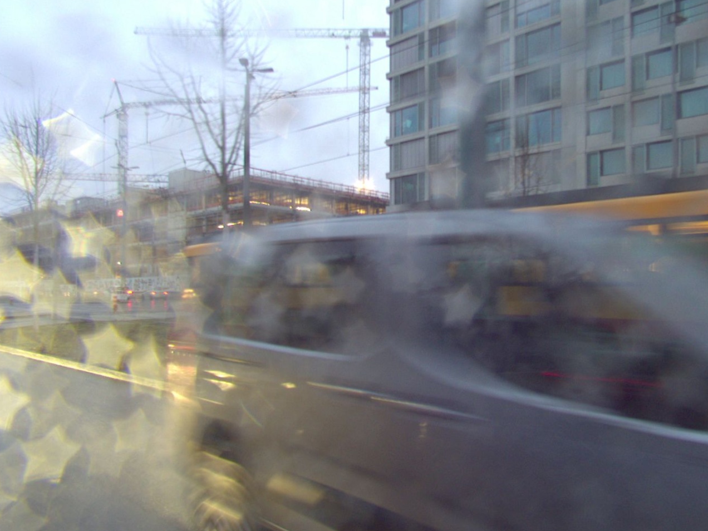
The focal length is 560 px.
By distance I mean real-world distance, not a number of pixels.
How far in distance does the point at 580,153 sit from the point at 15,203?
3280cm

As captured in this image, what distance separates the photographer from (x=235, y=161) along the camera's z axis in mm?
9488

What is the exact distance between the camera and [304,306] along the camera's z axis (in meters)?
2.68

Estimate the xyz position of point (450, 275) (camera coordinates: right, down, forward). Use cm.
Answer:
(34, 4, 194)

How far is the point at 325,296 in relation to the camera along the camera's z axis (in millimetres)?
2564

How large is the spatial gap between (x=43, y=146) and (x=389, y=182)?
37.2 metres

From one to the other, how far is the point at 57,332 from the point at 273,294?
18138 millimetres

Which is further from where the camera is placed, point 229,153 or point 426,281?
point 229,153

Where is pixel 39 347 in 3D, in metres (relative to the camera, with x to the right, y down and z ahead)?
(-7.12, 1.80, 13.02)

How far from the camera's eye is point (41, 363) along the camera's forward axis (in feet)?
36.3

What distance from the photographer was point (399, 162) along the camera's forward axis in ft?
168

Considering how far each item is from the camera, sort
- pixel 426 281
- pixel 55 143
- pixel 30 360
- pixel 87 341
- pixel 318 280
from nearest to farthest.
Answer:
pixel 426 281
pixel 318 280
pixel 30 360
pixel 87 341
pixel 55 143

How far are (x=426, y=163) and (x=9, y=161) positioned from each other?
119 ft

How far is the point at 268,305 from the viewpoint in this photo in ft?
9.08

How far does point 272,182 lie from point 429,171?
36412mm

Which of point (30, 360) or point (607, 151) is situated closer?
point (30, 360)

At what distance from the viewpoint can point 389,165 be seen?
5232 cm

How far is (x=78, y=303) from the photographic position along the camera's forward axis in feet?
186

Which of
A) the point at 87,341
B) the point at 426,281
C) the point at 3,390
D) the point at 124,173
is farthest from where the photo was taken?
the point at 124,173

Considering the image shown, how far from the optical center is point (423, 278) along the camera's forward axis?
1923 millimetres

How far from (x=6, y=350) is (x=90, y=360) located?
153 inches

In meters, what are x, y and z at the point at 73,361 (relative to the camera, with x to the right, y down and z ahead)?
(-5.05, 1.70, 10.34)

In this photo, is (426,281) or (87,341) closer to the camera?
(426,281)
